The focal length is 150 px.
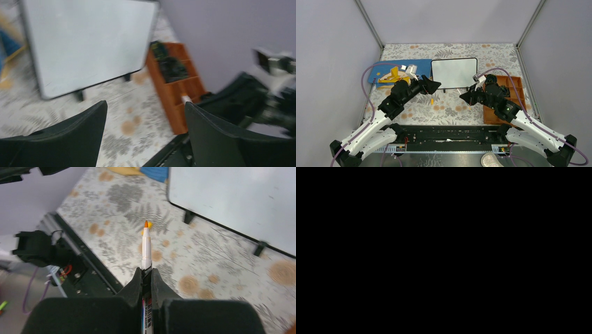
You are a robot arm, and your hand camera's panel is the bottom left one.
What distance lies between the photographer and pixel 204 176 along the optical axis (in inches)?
11.17

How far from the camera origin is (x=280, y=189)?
214mm

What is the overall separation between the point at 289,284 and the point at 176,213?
0.27 m

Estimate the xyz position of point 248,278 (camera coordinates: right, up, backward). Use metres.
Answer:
(0.189, -0.051, -0.286)

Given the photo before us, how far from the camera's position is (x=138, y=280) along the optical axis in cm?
10.7

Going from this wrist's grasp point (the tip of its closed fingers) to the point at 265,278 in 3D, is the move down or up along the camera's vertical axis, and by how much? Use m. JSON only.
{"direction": "down", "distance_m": 0.031}

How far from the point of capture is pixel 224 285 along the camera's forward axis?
0.30 metres

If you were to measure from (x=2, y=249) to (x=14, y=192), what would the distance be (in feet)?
1.07

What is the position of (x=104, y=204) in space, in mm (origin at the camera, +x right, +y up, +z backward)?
(-155, 167, -519)

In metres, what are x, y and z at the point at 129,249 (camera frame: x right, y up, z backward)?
(-0.055, 0.009, -0.420)

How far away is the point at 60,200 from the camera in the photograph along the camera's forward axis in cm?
66.5

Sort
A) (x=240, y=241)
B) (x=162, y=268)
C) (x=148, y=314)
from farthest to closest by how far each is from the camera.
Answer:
(x=162, y=268), (x=240, y=241), (x=148, y=314)

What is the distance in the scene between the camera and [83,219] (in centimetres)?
54.1

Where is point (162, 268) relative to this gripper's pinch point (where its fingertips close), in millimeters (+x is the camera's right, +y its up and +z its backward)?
(31, -22, -215)

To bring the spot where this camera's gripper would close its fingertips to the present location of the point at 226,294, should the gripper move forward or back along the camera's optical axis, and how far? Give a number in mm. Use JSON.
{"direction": "forward", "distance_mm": 144}

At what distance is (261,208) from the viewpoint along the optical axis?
0.24 m

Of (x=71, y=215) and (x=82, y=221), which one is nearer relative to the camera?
(x=82, y=221)

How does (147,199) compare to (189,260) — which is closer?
(189,260)

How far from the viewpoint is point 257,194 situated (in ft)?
0.78

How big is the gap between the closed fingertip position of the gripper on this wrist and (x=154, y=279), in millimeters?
42

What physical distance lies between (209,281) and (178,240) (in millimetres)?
119

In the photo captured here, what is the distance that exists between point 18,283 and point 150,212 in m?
0.59

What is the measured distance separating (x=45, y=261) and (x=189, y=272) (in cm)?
38.3

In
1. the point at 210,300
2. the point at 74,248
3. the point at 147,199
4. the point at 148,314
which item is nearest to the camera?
the point at 210,300

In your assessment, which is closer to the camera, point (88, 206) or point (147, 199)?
point (147, 199)

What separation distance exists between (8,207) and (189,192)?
0.66 m

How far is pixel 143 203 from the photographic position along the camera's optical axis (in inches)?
17.61
